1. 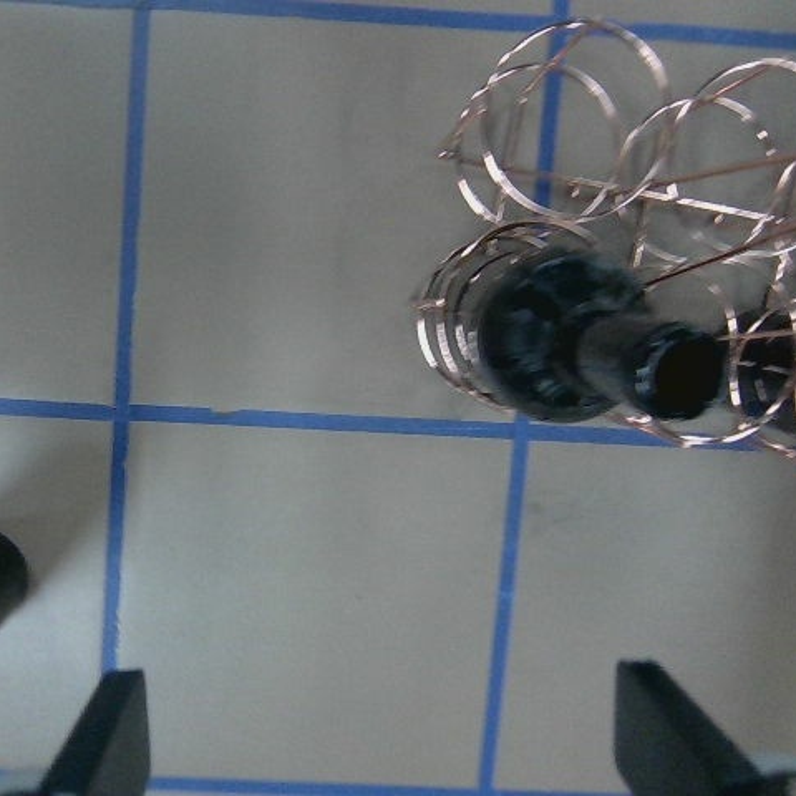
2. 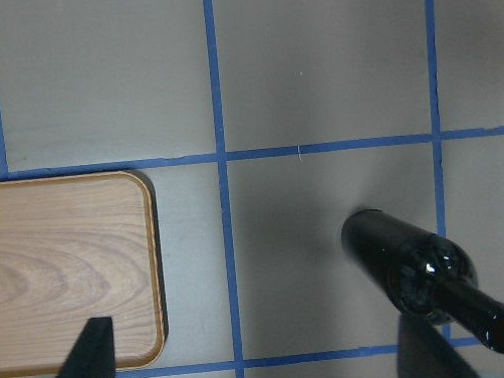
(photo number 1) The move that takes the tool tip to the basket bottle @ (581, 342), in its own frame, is 8 centimetres right, 7 centimetres up and 10 centimetres forward.
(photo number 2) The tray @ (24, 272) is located 43 centimetres from the end effector's fingertips.
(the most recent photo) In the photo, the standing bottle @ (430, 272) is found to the right of the gripper.
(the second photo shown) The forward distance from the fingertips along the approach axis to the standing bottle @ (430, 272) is 19 centimetres.
